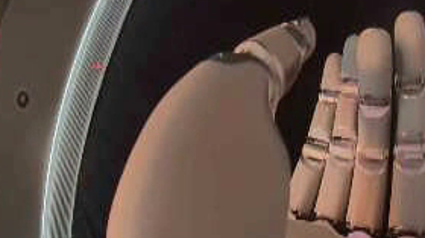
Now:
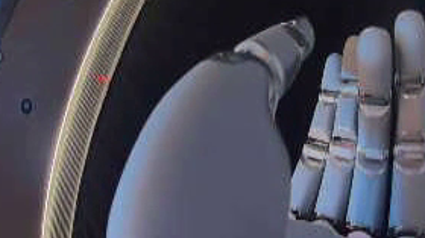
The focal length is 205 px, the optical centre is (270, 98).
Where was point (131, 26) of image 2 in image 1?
[125, 13]
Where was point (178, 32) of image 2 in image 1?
[173, 16]
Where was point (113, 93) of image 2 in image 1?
[108, 80]
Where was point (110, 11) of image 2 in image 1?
out of view
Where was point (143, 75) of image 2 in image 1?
[138, 60]
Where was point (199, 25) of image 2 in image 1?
[194, 7]
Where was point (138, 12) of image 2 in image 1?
out of view
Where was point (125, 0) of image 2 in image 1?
out of view
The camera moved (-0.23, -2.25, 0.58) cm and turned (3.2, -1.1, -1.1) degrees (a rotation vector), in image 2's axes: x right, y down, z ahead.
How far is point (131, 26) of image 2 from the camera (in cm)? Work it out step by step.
In image 1: (125, 13)
Lens distortion: too large to triangulate
Depth by eye ≈ 124.0 cm
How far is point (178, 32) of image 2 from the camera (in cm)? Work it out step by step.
In image 1: (173, 16)
Lens distortion: too large to triangulate
Depth by eye ≈ 102.1 cm
